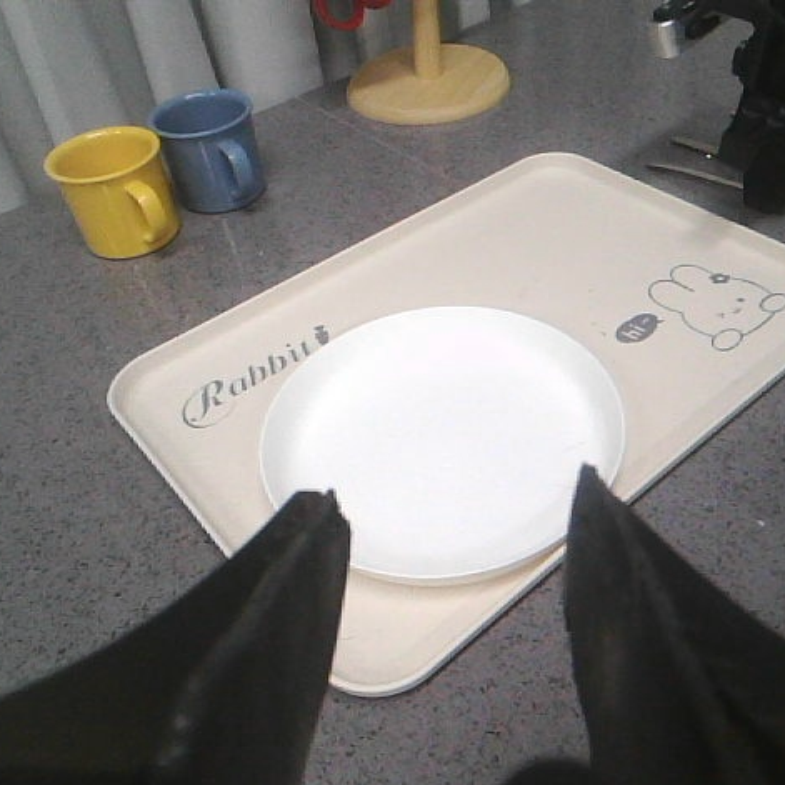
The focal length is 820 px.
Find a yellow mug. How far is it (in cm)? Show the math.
Position in the image: (109, 174)
Edges: (96, 131), (128, 257)
Span in the image = √((128 − 96)² + (257 − 131)²) = 130 px
Real span ≈ 9.2 cm
Distance from the camera = focal length × real span / span in the image = 820 × 9.2 / 130 = 58.0 cm
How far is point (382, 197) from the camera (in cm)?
62.0
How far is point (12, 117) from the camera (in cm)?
63.4
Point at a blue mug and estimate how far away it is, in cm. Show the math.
Position in the image: (205, 129)
Edges: (196, 93), (218, 212)
Span in the image = √((218 − 196)² + (212 − 93)²) = 121 px
Real span ≈ 9.2 cm
Distance from the camera = focal length × real span / span in the image = 820 × 9.2 / 121 = 62.3 cm
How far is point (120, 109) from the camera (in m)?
0.668
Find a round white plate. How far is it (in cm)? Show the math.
Position in the image: (449, 424)
Edges: (262, 445), (622, 445)
Span in the image = 622 − 262 = 360 px
Real span ≈ 17.8 cm
Distance from the camera = focal length × real span / span in the image = 820 × 17.8 / 360 = 40.5 cm
